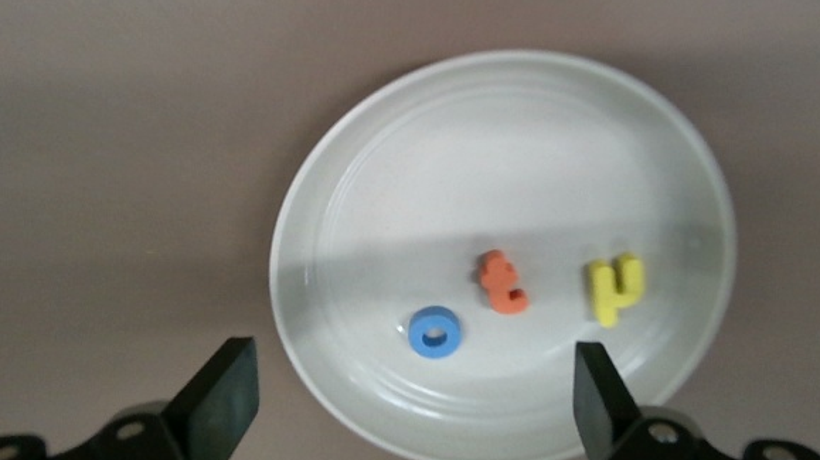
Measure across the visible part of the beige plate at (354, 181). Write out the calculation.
Physical size ≈ 19.9 cm
Opposite edges: (303, 383), (699, 135)
Size in the image = √((699 − 303)² + (383 − 135)²) = 467 px
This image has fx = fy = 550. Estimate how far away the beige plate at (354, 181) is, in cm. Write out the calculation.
Distance = focal length × physical size ÷ size in the image = 550 × 19.9 ÷ 467 = 23.4 cm
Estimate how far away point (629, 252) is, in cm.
25.7
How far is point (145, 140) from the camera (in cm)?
23.1
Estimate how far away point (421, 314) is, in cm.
25.4
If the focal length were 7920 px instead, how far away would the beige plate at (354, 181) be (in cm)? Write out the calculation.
Distance = focal length × physical size ÷ size in the image = 7920 × 19.9 ÷ 467 = 337.5 cm
